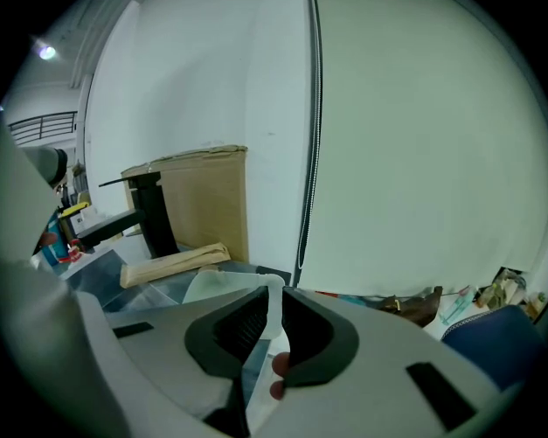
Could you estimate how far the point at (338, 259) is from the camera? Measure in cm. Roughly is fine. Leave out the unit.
44

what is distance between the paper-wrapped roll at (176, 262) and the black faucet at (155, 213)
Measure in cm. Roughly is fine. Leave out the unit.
10

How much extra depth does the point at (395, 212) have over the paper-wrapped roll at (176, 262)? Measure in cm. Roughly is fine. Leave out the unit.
14

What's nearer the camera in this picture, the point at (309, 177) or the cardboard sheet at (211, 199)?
cardboard sheet at (211, 199)

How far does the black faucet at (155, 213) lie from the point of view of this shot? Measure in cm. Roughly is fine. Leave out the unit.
19

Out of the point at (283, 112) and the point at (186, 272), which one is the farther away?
point at (186, 272)

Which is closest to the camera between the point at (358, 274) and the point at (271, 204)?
point at (271, 204)

